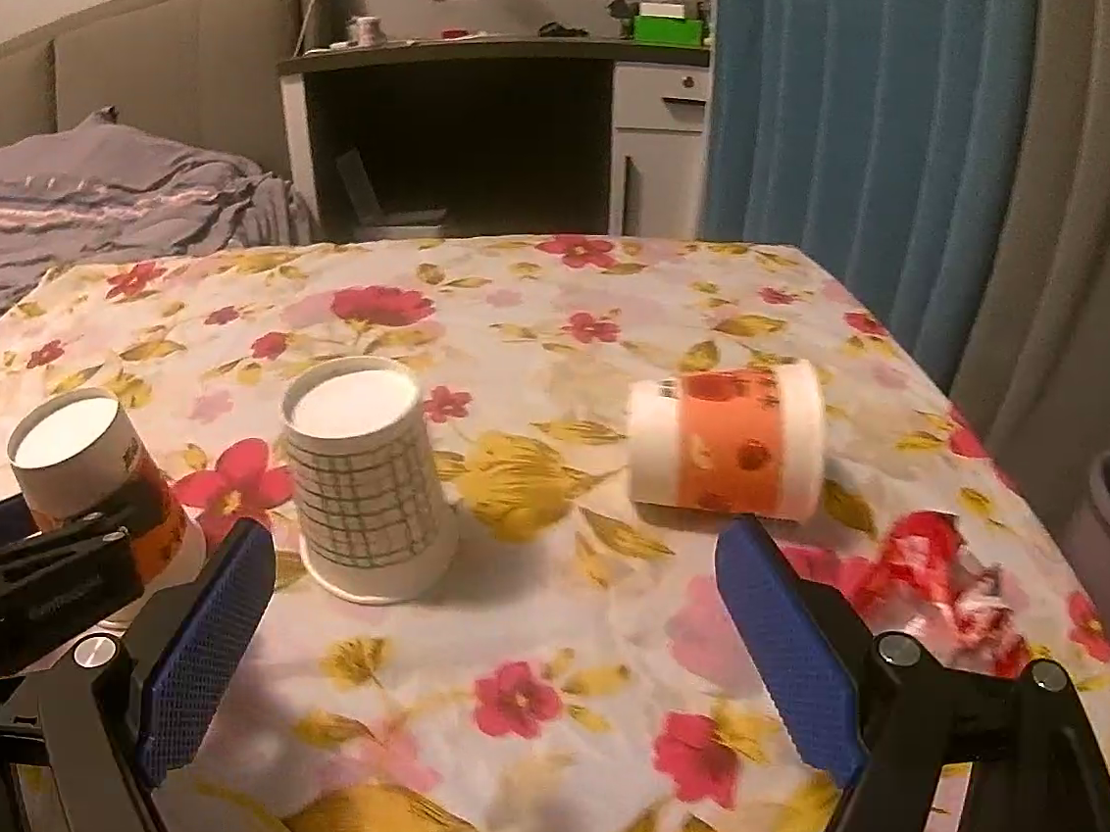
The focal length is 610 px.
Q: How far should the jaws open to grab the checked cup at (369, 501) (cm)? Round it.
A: 5 centimeters
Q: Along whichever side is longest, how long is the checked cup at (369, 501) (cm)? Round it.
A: 10 centimeters
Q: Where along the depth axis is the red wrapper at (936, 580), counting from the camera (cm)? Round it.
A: 16 centimeters
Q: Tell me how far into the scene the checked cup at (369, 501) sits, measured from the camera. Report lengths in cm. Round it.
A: 20 centimeters
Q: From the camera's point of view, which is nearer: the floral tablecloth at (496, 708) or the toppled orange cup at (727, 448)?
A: The floral tablecloth
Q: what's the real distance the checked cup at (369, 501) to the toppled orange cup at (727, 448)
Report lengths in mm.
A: 137 millimeters
